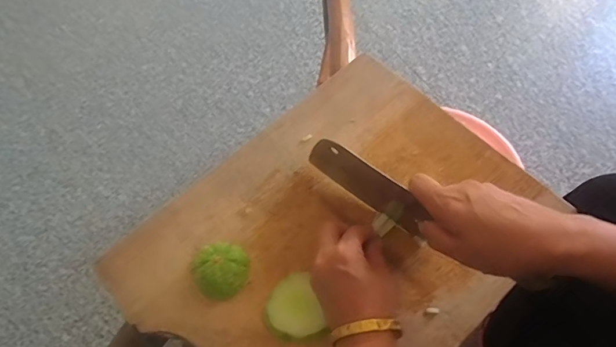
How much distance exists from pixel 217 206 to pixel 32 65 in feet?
3.134

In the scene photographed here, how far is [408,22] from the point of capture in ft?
3.579

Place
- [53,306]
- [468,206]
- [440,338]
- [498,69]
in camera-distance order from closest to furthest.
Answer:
1. [468,206]
2. [440,338]
3. [53,306]
4. [498,69]

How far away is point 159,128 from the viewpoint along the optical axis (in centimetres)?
98.0

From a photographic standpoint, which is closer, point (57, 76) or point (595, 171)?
point (595, 171)

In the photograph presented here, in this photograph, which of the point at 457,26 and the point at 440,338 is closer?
the point at 440,338

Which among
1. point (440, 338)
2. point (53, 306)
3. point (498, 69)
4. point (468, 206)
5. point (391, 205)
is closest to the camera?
point (468, 206)

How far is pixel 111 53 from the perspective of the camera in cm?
109.8

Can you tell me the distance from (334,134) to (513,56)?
2.412 ft

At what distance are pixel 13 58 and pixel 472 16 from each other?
1.195 m

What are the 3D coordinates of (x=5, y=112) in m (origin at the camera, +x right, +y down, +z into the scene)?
(-0.738, -0.148, 1.039)

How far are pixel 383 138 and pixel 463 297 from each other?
0.187 meters

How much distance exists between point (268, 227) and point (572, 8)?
42.46 inches

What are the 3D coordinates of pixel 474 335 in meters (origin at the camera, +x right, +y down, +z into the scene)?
(0.284, 0.276, 0.724)

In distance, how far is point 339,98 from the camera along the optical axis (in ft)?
1.665

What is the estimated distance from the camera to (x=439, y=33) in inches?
41.81

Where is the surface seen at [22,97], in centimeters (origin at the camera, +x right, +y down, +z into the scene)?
(-71.0, -19.0, 105.8)

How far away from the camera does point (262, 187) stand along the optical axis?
45.9 centimetres

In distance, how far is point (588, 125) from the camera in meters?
0.928

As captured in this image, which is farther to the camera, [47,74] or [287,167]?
[47,74]

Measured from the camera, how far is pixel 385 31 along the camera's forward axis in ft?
3.555

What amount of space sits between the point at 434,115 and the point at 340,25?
21.8 centimetres

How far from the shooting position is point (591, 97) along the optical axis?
96.1 centimetres
